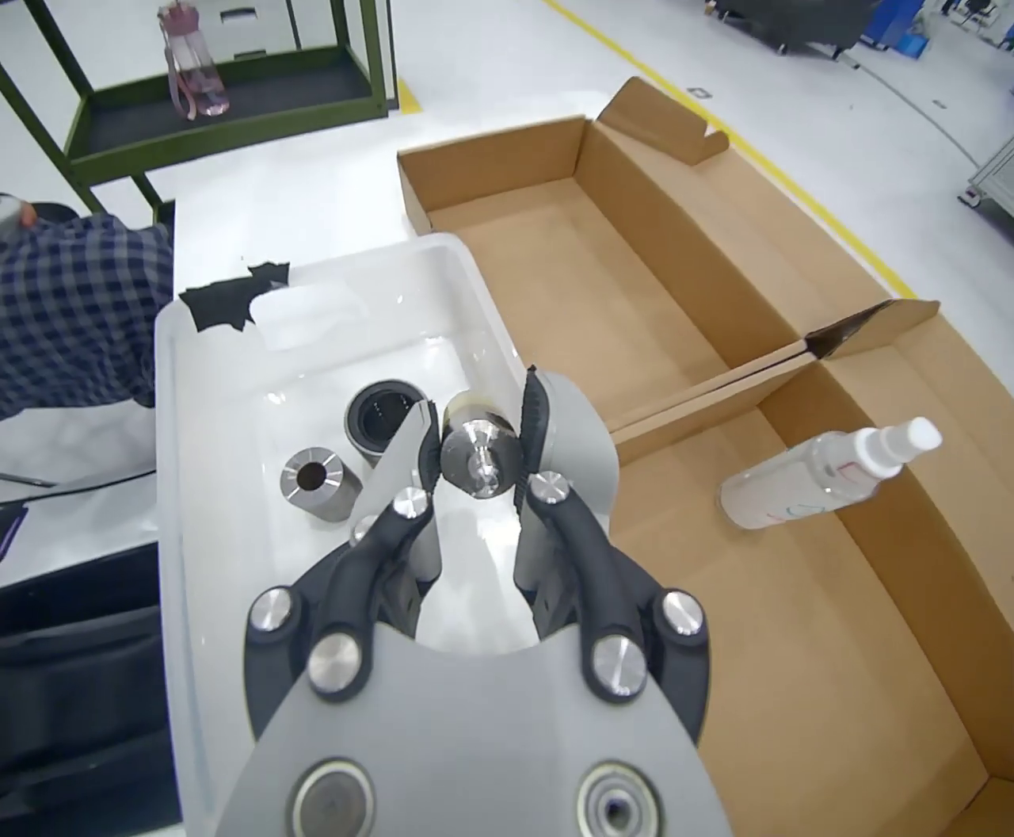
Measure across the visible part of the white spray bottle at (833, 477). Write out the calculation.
Actual size: about 4.1 cm
Edges: (818, 435), (844, 506)
Size in the image = sqrt((844 - 818)^2 + (506 - 435)^2) = 76 px
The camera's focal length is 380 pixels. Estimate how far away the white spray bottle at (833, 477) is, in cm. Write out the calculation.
Distance = focal length * actual size / size in the image = 380 * 4.1 / 76 = 20.5 cm
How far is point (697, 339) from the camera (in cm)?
34.5
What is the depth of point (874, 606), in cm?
24.8
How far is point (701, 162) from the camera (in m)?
0.496
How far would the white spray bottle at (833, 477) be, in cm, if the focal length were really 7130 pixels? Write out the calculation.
Distance = focal length * actual size / size in the image = 7130 * 4.1 / 76 = 384.6 cm
